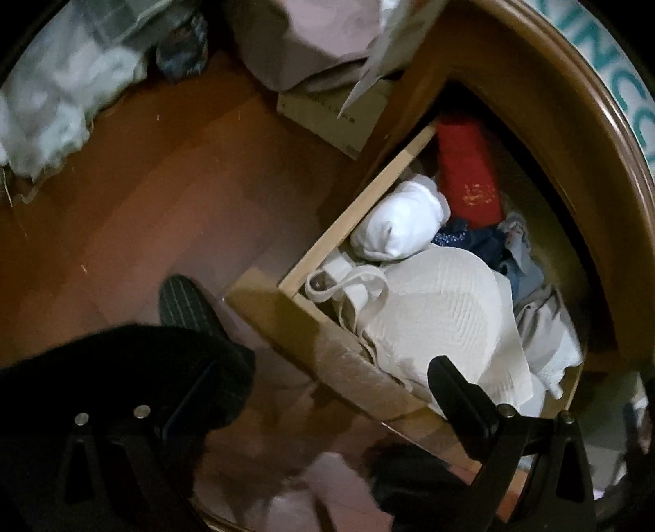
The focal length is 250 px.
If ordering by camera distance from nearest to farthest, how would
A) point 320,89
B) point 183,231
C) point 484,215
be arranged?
point 484,215 < point 320,89 < point 183,231

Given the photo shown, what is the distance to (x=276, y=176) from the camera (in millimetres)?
515

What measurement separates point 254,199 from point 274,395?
400 millimetres

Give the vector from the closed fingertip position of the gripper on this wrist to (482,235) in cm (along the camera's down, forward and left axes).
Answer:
(-7.7, 7.3, -15.1)

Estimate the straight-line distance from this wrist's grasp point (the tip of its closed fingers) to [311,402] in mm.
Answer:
384

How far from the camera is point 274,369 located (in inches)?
17.72

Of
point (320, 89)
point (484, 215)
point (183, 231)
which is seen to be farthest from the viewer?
point (183, 231)

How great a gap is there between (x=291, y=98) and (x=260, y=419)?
25.76 inches

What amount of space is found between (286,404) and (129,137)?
0.801 metres

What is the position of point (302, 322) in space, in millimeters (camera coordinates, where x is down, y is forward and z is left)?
(24, 142, 12)

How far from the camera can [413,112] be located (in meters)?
0.154

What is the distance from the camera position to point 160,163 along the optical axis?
47.2 centimetres

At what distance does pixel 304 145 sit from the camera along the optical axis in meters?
0.538

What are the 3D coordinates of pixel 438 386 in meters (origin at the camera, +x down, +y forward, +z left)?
(0.044, 0.090, -0.048)

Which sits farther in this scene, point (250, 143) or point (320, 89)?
point (250, 143)

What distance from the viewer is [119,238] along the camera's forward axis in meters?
0.432

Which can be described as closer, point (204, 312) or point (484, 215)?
point (484, 215)

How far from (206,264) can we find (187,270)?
0.043 meters

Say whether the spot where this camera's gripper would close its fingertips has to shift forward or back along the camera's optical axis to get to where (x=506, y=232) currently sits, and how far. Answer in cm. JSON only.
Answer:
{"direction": "forward", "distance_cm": 7.2}

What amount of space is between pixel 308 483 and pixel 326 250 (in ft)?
1.741

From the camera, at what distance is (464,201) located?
19.5 centimetres

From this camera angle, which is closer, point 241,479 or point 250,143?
point 241,479

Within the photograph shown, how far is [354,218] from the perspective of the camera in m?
0.158

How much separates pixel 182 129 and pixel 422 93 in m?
0.626

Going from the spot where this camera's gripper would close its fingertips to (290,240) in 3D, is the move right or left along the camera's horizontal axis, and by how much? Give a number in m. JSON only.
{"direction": "left", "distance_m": 0.067}

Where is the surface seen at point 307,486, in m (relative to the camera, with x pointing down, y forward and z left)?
(0.453, 0.416, 0.037)

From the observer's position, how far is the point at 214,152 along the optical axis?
499 mm
